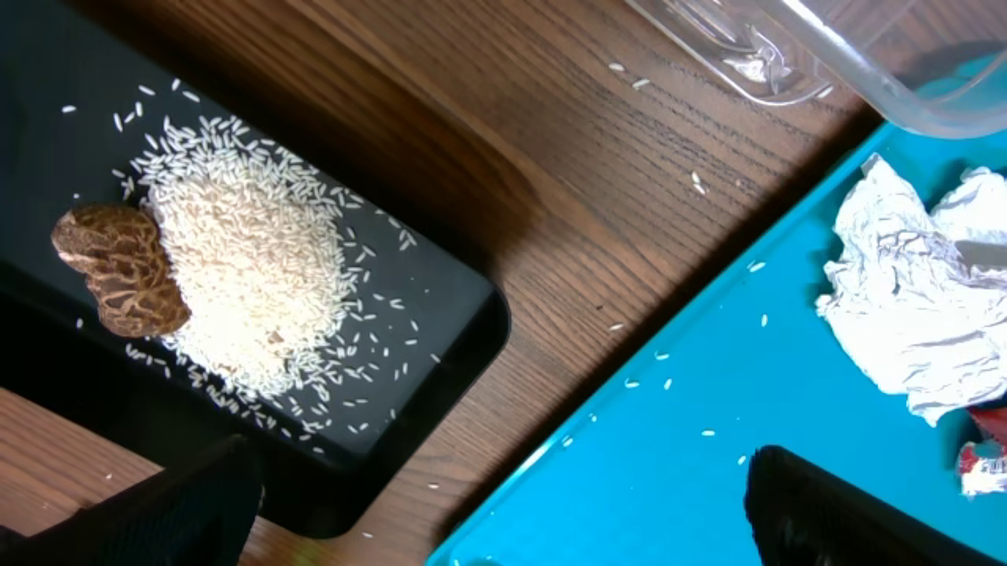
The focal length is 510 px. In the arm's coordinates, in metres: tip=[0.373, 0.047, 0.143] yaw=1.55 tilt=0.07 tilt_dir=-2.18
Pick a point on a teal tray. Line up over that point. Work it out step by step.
Teal tray: pixel (623, 494)
Where the gripper would land: (523, 226)
Gap right in the image: about 0.061 m
Gap up in the image: about -0.158 m
Image right, in the arm's axes = (cos(yaw), sin(yaw)) = (cos(1.55), sin(1.55)) = (0.021, 1.000)
Image up, in the arm's axes = (-sin(yaw), cos(yaw)) = (-1.000, 0.021)
Move = gap right * image right + gap up * image up = 0.061 * (0.021, 1.000) + (-0.158) * (-1.000, 0.021) = (0.159, 0.058) m
New position = tip + move = (0.373, 0.047) + (0.159, 0.058) = (0.532, 0.105) m
Distance to move = sqrt(0.159^2 + 0.058^2) = 0.169 m
Lined up before moving (within 0.02 m)? 0.169 >= 0.02, so no
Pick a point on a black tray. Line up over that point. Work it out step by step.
Black tray: pixel (68, 65)
Where the gripper would land: (523, 226)
Gap right in the image: about -0.194 m
Gap up in the image: about 0.065 m
Image right, in the arm's axes = (cos(yaw), sin(yaw)) = (cos(1.55), sin(1.55)) = (0.021, 1.000)
Image up, in the arm's axes = (-sin(yaw), cos(yaw)) = (-1.000, 0.021)
Move = gap right * image right + gap up * image up = -0.194 * (0.021, 1.000) + 0.065 * (-1.000, 0.021) = (-0.069, -0.193) m
New position = tip + move = (0.373, 0.047) + (-0.069, -0.193) = (0.304, -0.146) m
Distance to move = sqrt((-0.069)^2 + (-0.193)^2) = 0.205 m
Lined up before moving (within 0.02 m)? 0.205 >= 0.02, so no
